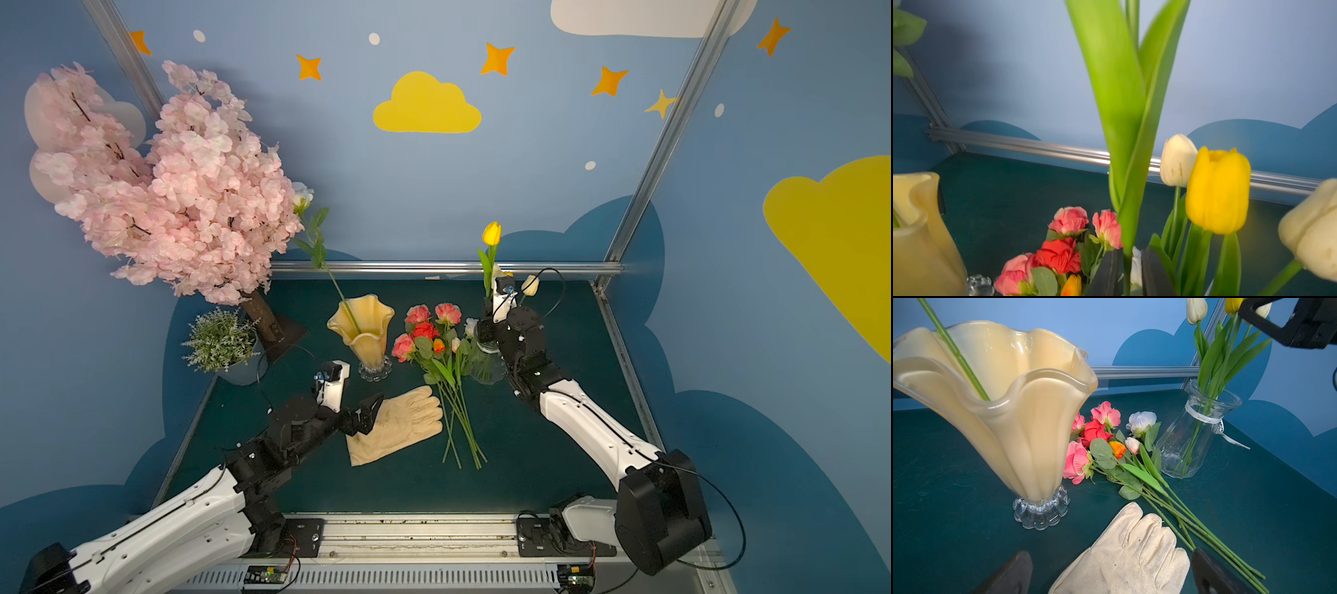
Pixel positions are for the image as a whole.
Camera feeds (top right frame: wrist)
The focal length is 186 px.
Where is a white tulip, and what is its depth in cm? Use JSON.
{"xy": [1177, 161], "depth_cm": 16.7}
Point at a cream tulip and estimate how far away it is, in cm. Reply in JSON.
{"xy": [1336, 230], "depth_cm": 8.8}
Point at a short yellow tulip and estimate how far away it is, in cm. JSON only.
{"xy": [1218, 190], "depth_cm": 9.8}
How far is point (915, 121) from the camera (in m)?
0.568
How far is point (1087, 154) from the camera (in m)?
0.521
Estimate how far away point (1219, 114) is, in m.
0.398
